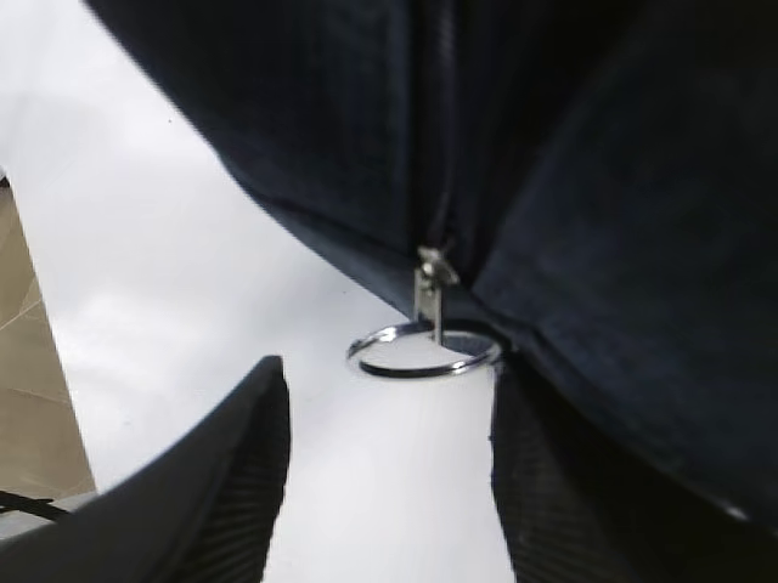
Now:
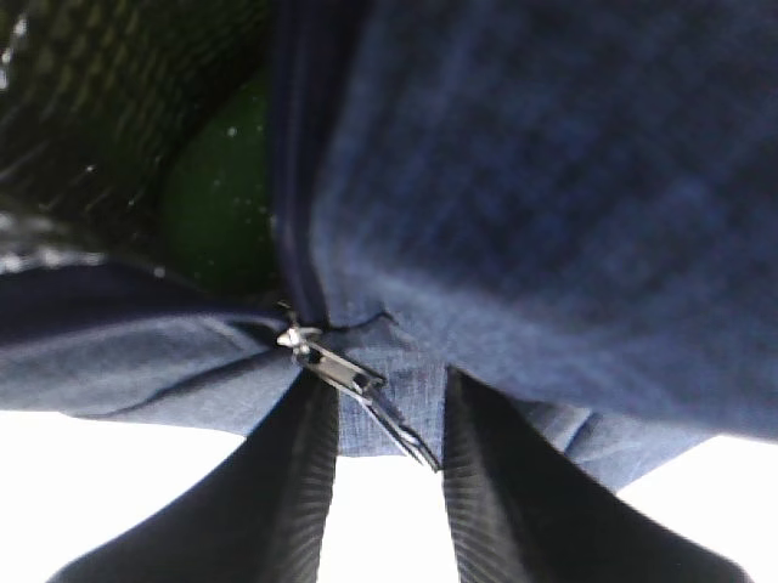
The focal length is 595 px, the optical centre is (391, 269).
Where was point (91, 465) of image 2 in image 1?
[237, 324]
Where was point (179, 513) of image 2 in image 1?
on the gripper
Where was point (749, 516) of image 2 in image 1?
out of view
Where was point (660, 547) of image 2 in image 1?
on the gripper
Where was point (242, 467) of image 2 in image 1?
on the gripper
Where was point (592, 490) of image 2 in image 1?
on the gripper
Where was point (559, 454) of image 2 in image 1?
on the gripper
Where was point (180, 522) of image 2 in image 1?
on the gripper
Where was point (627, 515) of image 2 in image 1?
on the gripper
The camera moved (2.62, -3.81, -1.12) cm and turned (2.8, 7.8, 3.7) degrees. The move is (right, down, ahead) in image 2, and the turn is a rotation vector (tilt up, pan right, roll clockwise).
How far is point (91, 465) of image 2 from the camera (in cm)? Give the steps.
Match in image 1: (237, 324)
Lens distortion: small
With the camera's turn undone = (237, 324) rotated by (-2.8, -7.8, -3.7) degrees = (151, 370)
Parallax in y = 370 - 465 = -95 px
Pixels from centre = 370 - 269 = 101 px
Depth = (focal length * move down - pixels from centre * move ahead) / parallax = (595 * (-3.81) - 101 * (-1.12)) / (-95) = (-2266.95 - (-113.12)) / (-95) = -2153.83 / (-95) = 22.7 cm
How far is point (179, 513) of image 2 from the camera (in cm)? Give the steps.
Match in image 1: it moves with the camera, so can't triangulate
Depth ≈ 6.8 cm
